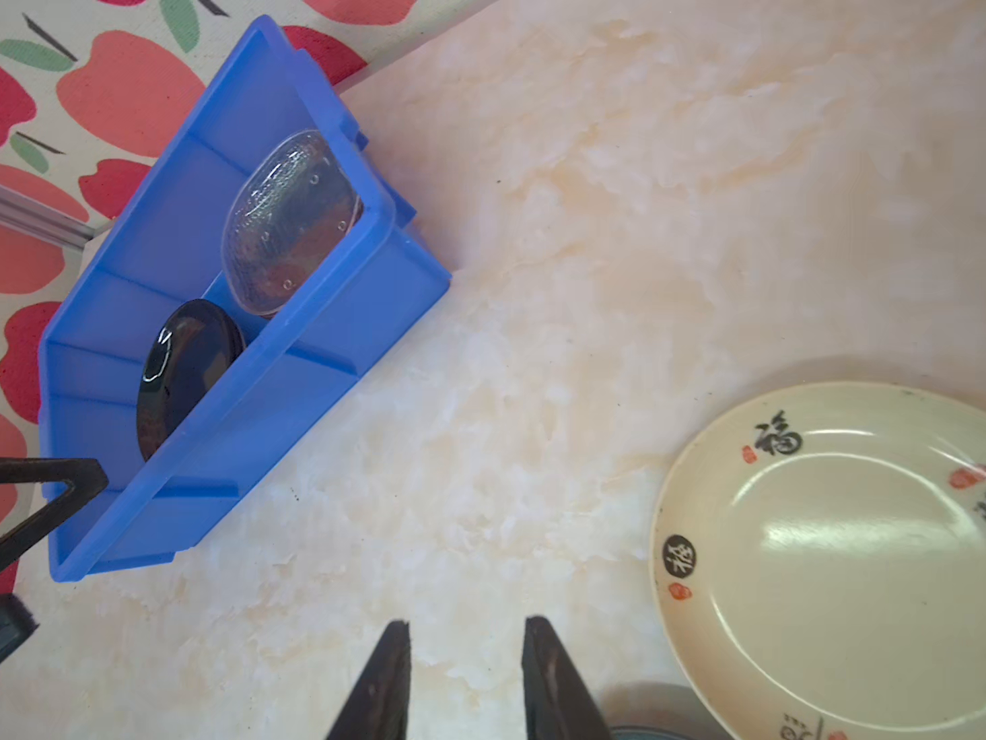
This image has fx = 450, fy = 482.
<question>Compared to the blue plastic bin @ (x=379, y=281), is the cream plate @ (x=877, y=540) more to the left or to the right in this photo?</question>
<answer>right</answer>
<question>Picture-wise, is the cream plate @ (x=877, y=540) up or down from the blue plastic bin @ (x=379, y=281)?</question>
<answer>down</answer>
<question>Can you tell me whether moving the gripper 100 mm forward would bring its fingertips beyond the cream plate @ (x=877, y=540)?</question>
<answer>yes</answer>
